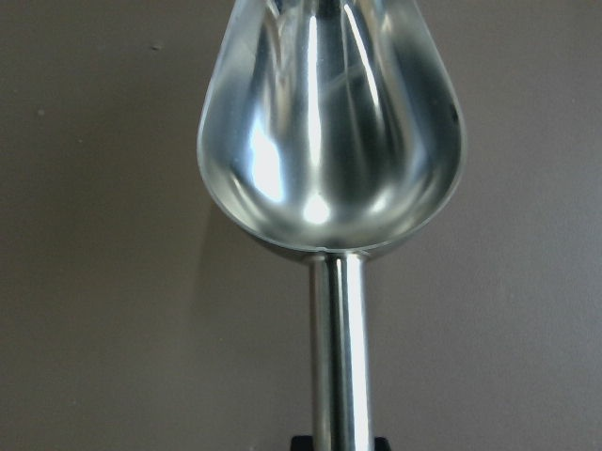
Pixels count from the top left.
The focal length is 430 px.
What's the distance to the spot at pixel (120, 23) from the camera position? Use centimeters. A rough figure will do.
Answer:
26
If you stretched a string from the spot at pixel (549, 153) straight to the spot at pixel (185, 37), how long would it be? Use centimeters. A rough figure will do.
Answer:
21
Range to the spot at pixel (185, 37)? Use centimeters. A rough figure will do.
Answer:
25
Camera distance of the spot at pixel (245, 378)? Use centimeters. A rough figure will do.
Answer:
22
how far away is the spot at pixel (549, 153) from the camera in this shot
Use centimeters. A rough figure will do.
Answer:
23
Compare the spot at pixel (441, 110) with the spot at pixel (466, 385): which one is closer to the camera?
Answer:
spot at pixel (441, 110)
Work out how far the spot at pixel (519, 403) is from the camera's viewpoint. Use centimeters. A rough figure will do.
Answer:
21
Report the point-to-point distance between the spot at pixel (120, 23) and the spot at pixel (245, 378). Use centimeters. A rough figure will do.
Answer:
21
